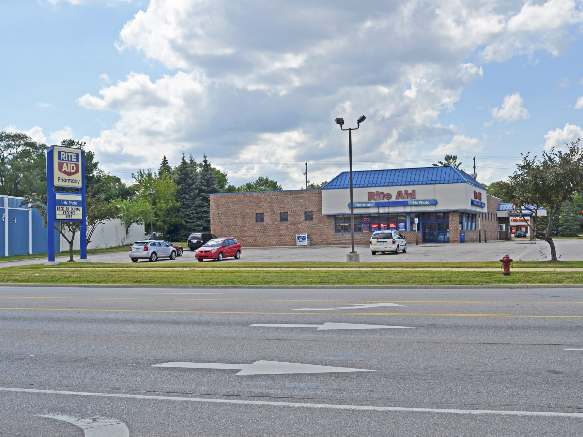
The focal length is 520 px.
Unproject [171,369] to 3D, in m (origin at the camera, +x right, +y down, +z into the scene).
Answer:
(-1.54, 1.94, 6.67)

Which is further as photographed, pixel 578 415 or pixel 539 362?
pixel 539 362

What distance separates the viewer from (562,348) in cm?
722

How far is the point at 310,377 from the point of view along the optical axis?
6138 millimetres

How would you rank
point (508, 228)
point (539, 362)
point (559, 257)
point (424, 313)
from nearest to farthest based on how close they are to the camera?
1. point (539, 362)
2. point (424, 313)
3. point (559, 257)
4. point (508, 228)

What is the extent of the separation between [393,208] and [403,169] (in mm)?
5138

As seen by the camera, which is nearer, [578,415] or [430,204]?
[578,415]

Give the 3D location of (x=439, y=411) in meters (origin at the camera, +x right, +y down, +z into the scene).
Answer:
(1.40, 1.82, 4.83)

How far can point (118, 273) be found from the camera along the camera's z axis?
895 inches

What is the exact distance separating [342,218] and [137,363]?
49188 mm

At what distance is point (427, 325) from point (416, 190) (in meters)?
44.7

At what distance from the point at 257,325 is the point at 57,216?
25.8m

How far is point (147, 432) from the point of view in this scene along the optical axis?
4586 millimetres

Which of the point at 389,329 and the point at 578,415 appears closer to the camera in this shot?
the point at 578,415

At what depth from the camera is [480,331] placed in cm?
869

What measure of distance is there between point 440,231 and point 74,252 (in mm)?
36449

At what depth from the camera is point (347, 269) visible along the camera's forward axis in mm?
21781

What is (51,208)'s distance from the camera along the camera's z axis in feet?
103

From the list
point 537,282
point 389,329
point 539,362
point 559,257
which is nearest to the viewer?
point 539,362

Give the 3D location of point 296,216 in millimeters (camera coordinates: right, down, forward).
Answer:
(556, -235, 57417)

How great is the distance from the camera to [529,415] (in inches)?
183

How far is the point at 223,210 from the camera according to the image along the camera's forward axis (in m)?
60.4

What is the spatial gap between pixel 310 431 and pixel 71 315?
8.87 meters
